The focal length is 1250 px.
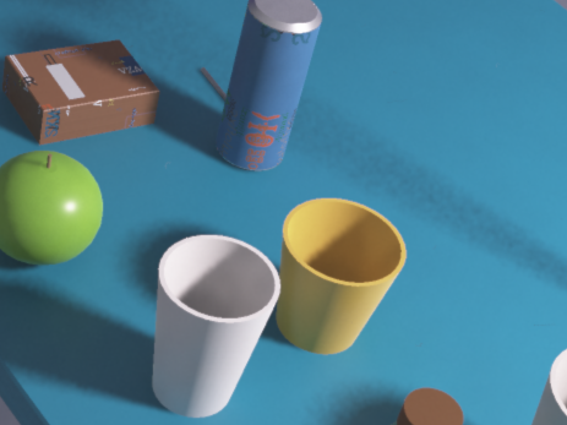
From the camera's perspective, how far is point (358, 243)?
2.737 feet

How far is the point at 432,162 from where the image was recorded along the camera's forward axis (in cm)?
100.8

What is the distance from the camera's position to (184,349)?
0.716 m

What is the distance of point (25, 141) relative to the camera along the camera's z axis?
91.8 cm

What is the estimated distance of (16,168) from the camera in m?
0.795

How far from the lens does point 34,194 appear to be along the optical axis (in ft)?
2.571

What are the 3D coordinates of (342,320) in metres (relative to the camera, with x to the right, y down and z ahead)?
(0.037, 0.069, 0.793)

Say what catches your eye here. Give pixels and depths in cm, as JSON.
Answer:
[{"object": "can", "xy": [267, 77], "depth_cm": 88.8}]

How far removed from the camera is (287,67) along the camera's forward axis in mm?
883

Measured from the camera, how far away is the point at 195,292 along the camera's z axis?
0.762 metres

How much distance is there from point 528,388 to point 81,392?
29.9 cm

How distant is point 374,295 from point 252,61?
20.4 centimetres

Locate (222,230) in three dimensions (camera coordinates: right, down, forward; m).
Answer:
(-0.043, 0.013, 0.892)
